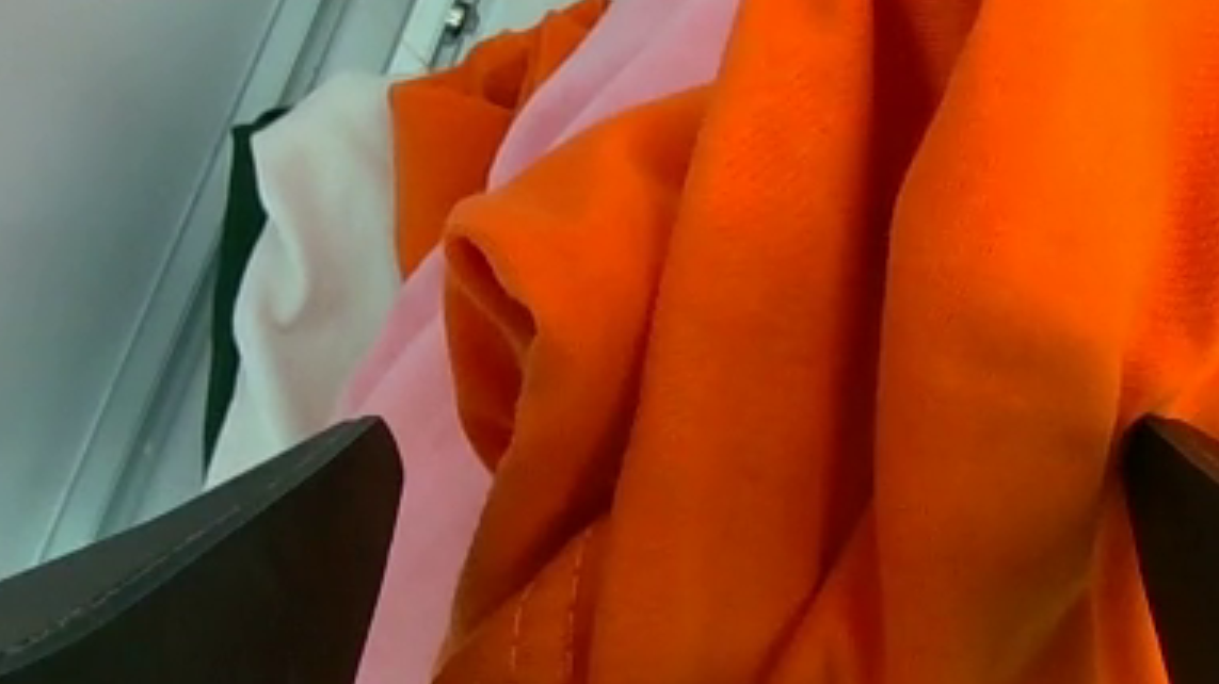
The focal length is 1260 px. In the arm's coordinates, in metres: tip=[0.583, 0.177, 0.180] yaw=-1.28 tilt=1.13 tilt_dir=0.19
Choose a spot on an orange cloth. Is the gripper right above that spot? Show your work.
Orange cloth: pixel (1073, 142)
Spot straight below the gripper: (758, 448)
Error right in the picture ≈ 0.022 m
Error up in the picture ≈ 0.024 m
Picture right, in the arm's axes = (cos(yaw), sin(yaw)) = (cos(-1.28), sin(-1.28)) = (0.287, -0.958)
Picture up, in the arm's axes = (-sin(yaw), cos(yaw)) = (0.958, 0.287)
Move = error right × picture right + error up × picture up = 0.022 × (0.287, -0.958) + 0.024 × (0.958, 0.287) = (0.029, -0.014) m
Goal = tip + move = (0.583, 0.177) + (0.029, -0.014) = (0.612, 0.163) m
Length of the move = √(0.029² + (-0.014)²) = 0.032 m
Lined up (within 0.02 m)? 0.032 ≥ 0.02, so no
